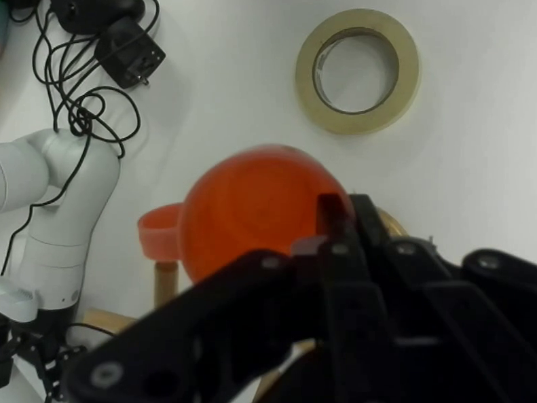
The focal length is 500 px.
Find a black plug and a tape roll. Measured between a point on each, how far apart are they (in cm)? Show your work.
Black plug: pixel (137, 58), depth ≈ 53.2 cm
Tape roll: pixel (354, 22), depth ≈ 46.0 cm
Gap in the image plane ≈ 21.8 cm
Depth gap = 53.2 - 46.0 = 7.2 cm
Total distance = sqrt(gap in the image plane^2 + depth gap^2) = sqrt(21.8^2 + 7.2^2) = 23.0 cm
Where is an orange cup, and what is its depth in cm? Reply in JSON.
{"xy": [246, 212], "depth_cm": 17.1}
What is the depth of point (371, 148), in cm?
47.6
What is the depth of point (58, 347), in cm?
57.5
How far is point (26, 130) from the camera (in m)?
0.642
